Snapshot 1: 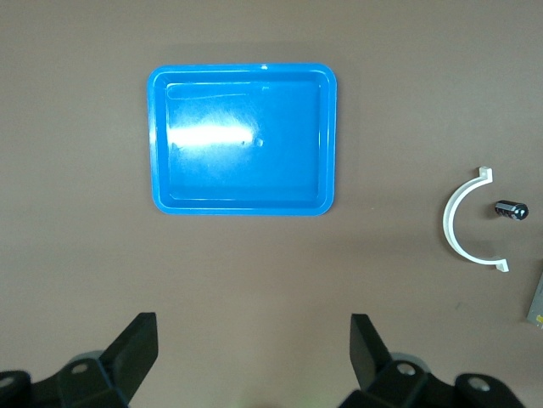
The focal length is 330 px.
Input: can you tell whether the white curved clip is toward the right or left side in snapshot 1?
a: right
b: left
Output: a
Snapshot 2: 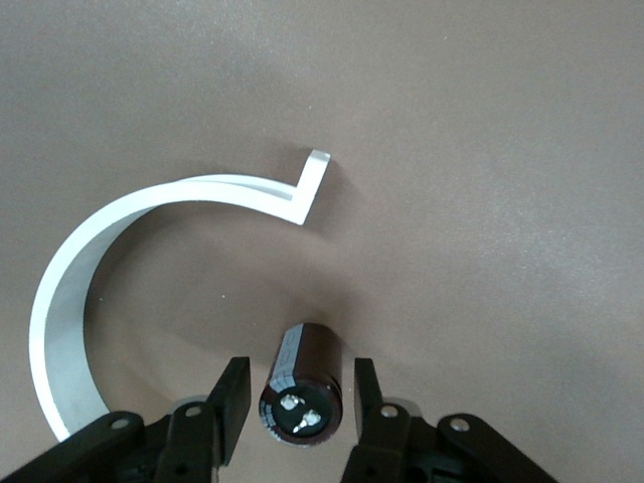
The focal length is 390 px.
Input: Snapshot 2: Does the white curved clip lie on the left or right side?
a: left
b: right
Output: a
